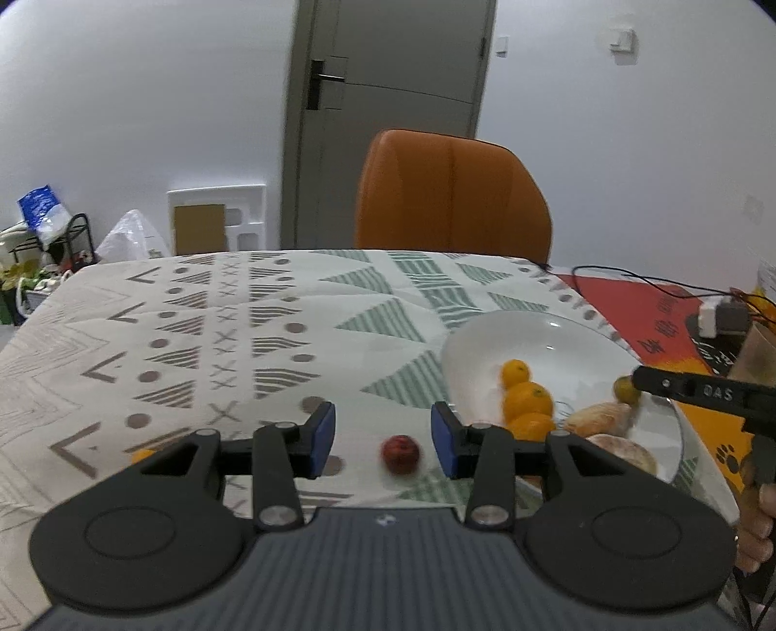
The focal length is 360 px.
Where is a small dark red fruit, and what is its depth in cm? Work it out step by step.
Position in the image: (400, 454)
Opposite edges: (379, 457), (421, 457)
Size in the image = 421 - 379 = 42 px
Actual size ≈ 2.5 cm
Distance = focal length × actual size / size in the image = 360 × 2.5 / 42 = 21.4 cm
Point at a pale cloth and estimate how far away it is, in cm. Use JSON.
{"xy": [218, 340], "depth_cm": 28.7}
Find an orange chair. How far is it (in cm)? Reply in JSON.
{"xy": [451, 194], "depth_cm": 74.8}
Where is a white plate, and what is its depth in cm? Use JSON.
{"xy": [558, 340], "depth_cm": 31.1}
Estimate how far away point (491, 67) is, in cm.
132.9
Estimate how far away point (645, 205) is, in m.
0.759
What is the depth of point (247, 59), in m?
1.124
